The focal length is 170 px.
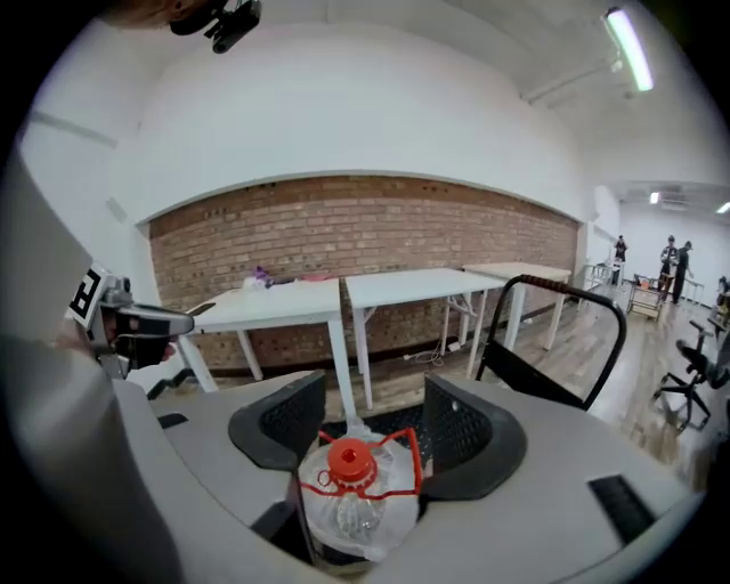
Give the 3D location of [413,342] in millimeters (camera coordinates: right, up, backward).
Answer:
(342, -446, -1440)

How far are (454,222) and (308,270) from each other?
117.3cm

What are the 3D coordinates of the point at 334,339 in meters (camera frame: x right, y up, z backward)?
(-0.156, -0.191, -0.662)

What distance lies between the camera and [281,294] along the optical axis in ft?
2.558

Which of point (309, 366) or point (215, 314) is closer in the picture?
point (215, 314)

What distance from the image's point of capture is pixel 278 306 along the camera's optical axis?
0.625 m

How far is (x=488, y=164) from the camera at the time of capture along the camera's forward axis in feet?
3.448

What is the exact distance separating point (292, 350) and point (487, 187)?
6.724ft

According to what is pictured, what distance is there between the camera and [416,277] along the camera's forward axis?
101.7cm

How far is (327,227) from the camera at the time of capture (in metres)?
1.081

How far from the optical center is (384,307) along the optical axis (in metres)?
1.298

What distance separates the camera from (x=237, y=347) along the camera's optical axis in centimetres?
113.2

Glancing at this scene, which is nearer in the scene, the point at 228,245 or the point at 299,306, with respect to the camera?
the point at 299,306

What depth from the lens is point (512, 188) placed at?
1146mm

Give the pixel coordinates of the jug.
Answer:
(348, 502)

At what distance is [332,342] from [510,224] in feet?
6.220

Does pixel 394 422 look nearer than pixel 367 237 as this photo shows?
Yes

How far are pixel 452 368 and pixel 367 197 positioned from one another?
1.417m
